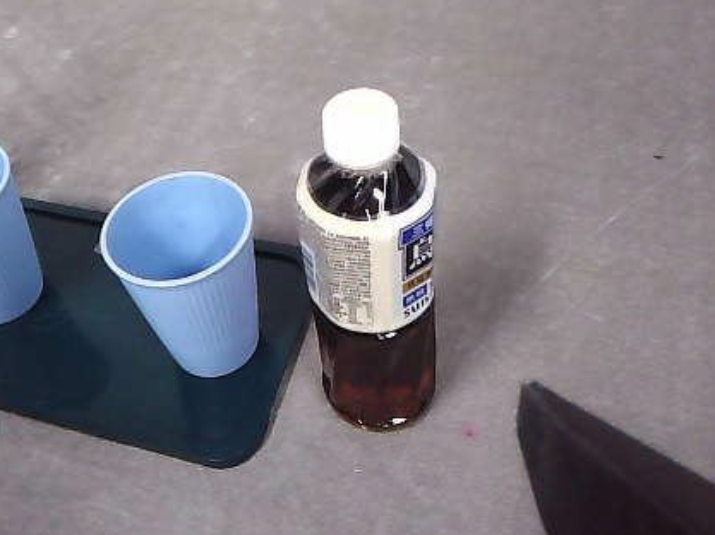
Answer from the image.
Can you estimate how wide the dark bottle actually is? 2.3 inches.
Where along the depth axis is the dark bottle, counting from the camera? 12.9 inches.
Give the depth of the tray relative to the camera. 18.7 inches.
